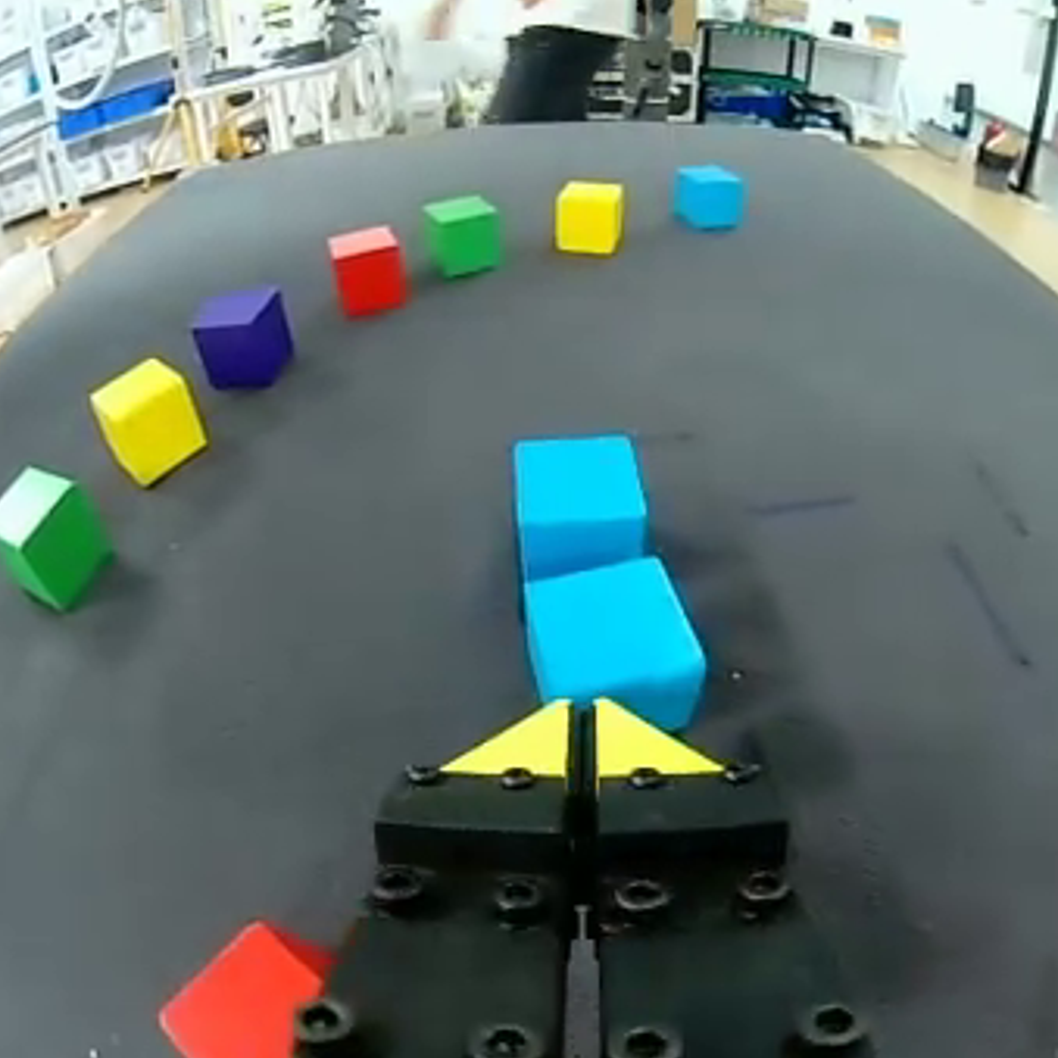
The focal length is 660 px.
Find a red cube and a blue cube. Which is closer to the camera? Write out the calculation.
Red cube: at (369, 257), depth: about 27.0 cm
Blue cube: at (610, 631), depth: about 12.6 cm
Comparison: 12.6 < 27.0
Closer: blue cube
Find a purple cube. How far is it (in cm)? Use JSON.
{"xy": [244, 335], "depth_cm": 22.3}
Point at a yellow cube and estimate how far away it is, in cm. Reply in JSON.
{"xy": [145, 413], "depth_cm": 18.3}
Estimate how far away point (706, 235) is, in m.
0.361
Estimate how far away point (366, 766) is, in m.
0.130
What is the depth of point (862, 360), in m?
0.264
